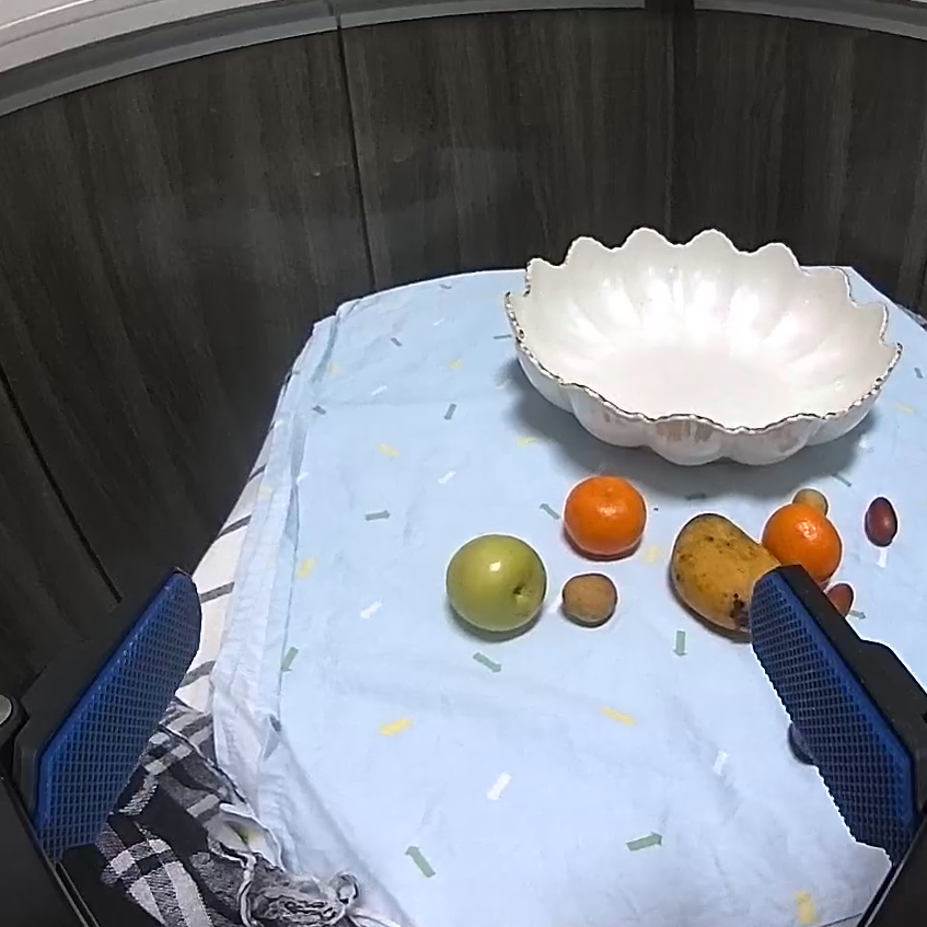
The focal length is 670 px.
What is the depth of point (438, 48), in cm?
62.3
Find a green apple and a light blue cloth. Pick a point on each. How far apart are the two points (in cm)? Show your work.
Green apple: at (497, 582), depth ~ 30.1 cm
Light blue cloth: at (549, 730), depth ~ 26.7 cm
Difference across the image ~ 6.5 cm
Depth difference = 30.1 - 26.7 = 3.4 cm
Total distance = sqrt(difference across the image**2 + depth difference**2) = sqrt(6.5**2 + 3.4**2) = 7.3 cm
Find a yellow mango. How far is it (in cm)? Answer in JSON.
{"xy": [719, 571], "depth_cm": 29.9}
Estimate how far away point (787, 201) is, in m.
0.71
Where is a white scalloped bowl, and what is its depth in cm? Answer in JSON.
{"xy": [703, 352], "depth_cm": 52.2}
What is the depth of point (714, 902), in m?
0.19
